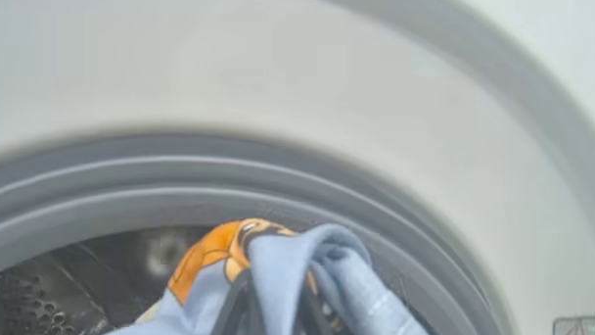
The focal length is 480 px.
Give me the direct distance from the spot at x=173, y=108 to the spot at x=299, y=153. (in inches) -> Around 1.9 in.
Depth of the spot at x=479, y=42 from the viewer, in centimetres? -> Around 17.9 cm.
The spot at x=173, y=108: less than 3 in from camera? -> No.
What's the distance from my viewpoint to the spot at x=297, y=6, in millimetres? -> Around 167 mm.
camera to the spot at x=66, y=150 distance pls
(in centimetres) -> Around 15.7 cm.
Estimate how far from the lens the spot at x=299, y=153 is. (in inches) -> Around 7.1 in.
